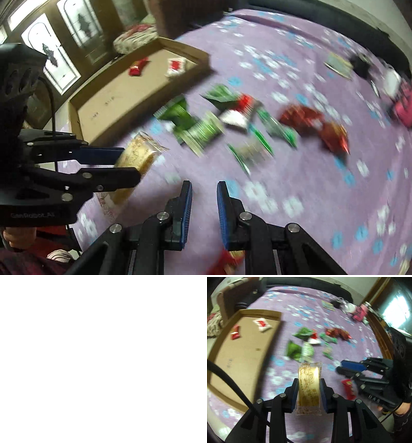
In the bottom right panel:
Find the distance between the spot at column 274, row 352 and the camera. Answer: It's roughly 204 mm from the lens.
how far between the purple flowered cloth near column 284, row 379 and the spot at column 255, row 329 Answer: Estimated: 194 mm.
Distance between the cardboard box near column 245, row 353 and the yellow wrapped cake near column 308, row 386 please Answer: Around 195 mm.
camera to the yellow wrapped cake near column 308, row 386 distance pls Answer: I'd say 112 mm.
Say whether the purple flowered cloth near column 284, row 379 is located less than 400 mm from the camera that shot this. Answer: Yes.
